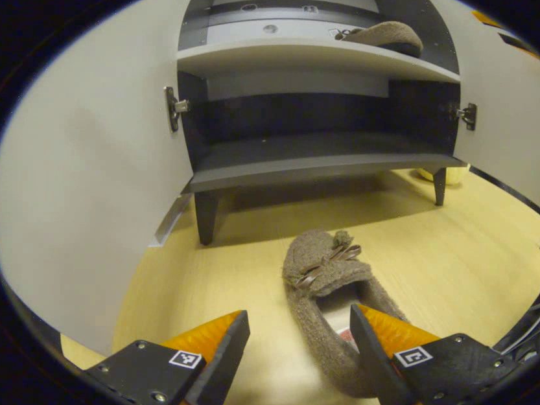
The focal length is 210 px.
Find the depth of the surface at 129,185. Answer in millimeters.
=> 136
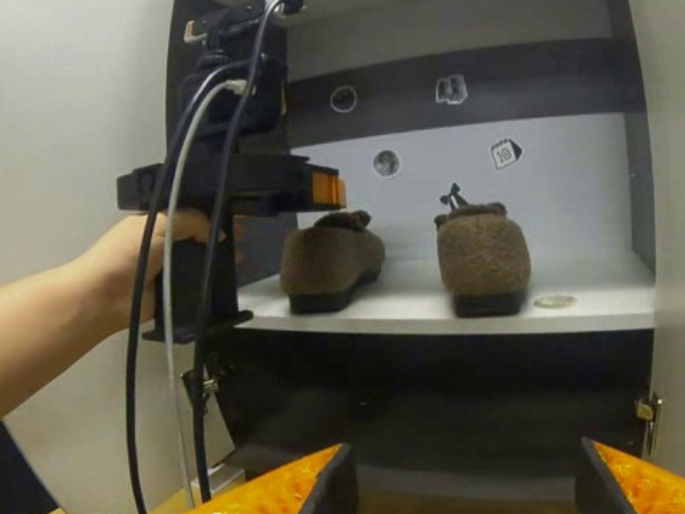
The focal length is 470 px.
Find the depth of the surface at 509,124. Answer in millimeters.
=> 550
